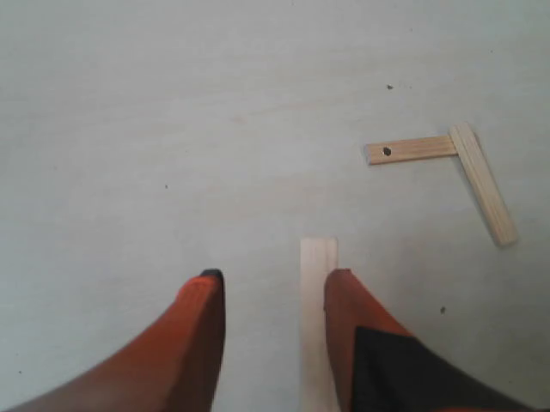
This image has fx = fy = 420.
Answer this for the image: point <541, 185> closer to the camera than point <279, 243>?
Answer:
nope
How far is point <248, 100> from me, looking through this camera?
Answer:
37.4 centimeters
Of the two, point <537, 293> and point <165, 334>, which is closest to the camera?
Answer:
point <165, 334>
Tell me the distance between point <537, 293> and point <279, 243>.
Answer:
23.2 centimeters
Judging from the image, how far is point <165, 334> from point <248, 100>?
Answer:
31.1 centimeters
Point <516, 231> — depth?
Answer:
38.7 centimeters
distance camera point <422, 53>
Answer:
43.3 centimeters
